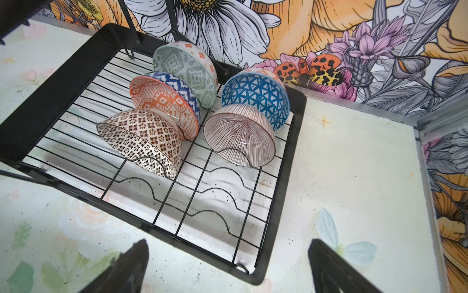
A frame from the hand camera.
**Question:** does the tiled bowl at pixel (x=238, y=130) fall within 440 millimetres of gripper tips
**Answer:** Yes

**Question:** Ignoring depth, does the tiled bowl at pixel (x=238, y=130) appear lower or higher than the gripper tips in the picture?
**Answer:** Higher

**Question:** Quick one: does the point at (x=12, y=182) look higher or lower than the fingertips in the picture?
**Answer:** Higher

